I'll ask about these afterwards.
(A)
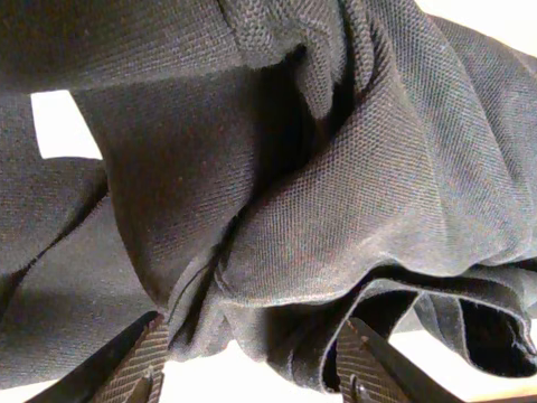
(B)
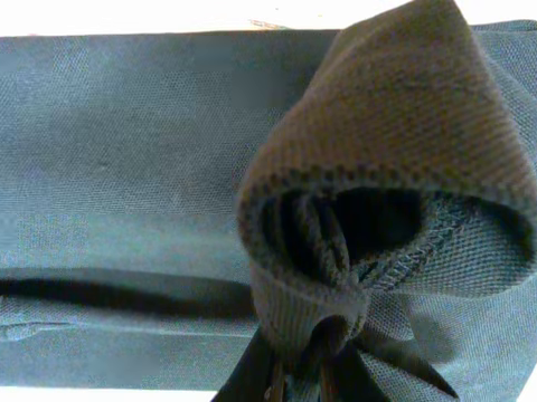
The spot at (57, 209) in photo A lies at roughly 115 mm from the camera.
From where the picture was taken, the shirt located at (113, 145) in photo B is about 131 mm away.
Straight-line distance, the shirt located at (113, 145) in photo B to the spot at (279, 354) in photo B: 94 mm.
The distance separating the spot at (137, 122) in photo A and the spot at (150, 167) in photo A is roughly 13 mm.
